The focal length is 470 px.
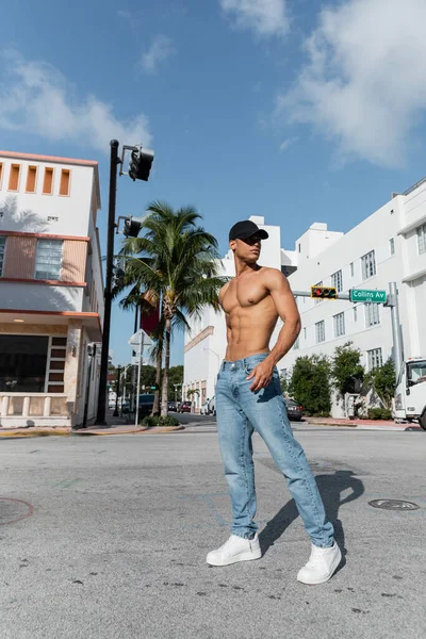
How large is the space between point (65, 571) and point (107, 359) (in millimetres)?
15667

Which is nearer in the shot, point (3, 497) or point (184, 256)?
point (3, 497)

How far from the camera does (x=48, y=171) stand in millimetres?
18188

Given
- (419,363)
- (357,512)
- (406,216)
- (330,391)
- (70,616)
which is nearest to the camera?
(70,616)

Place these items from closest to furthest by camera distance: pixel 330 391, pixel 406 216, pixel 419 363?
pixel 419 363
pixel 406 216
pixel 330 391

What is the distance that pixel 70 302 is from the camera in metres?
17.1

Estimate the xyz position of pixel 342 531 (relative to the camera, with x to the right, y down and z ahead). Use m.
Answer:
(0.87, 1.42, 3.16)

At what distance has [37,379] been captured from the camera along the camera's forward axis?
17953mm

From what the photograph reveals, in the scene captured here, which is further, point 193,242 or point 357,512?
point 193,242

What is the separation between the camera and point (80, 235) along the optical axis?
17.8 meters

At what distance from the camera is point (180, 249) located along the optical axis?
1944 centimetres

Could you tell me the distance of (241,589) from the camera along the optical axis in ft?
7.27

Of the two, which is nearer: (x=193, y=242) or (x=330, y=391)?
(x=193, y=242)

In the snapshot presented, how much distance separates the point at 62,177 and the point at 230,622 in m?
18.6

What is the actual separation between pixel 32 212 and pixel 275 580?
57.8 ft

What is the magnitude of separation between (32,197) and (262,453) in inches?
561

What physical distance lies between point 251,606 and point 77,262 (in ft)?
54.5

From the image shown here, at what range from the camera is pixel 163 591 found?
218 cm

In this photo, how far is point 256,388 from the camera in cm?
248

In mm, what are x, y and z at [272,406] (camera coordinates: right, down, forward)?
(321, 471, 2564)

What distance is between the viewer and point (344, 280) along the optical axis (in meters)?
35.1

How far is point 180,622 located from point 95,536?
134cm

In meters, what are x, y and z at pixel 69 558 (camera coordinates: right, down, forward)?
(-0.80, 1.33, 2.62)
